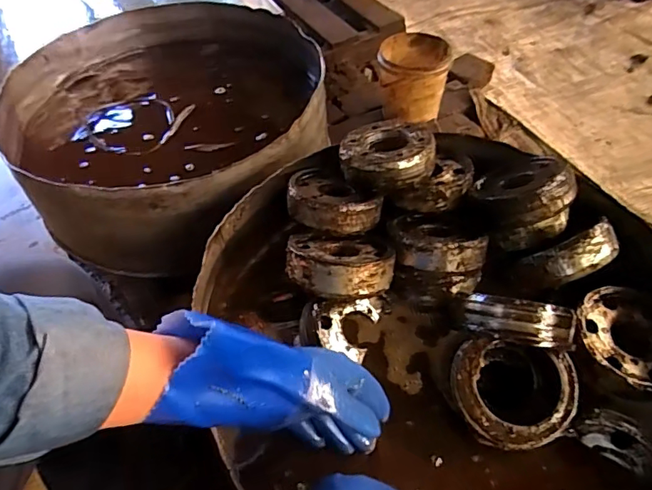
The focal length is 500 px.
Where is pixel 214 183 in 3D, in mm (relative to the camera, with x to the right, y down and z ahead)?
(-148, -82, 666)

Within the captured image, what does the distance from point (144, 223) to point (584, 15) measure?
129.5 cm

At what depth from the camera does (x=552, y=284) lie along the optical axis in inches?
22.16

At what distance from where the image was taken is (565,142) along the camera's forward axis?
1.109 m

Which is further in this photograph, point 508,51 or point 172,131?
point 508,51

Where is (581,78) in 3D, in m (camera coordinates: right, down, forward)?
(0.628, -0.409, 1.232)

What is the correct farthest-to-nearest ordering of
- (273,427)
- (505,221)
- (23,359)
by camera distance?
(505,221) > (273,427) > (23,359)

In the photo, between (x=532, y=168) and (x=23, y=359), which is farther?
(x=532, y=168)

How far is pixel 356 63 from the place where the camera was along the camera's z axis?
1227mm

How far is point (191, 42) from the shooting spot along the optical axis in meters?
0.981

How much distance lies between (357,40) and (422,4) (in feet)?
1.186

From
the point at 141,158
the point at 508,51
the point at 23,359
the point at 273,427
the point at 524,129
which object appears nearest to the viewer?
the point at 23,359

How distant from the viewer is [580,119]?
3.761ft

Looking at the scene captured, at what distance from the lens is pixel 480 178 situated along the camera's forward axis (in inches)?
25.54

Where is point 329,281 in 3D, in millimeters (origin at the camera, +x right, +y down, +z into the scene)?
(4, 38, 523)

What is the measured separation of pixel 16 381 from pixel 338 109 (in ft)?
3.173

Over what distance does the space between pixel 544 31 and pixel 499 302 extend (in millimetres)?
1131

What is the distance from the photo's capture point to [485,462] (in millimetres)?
481

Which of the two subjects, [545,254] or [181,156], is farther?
[181,156]

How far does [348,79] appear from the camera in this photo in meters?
1.191

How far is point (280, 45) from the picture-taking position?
972mm

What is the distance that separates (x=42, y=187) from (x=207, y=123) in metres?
0.282

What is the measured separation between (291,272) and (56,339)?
273 mm
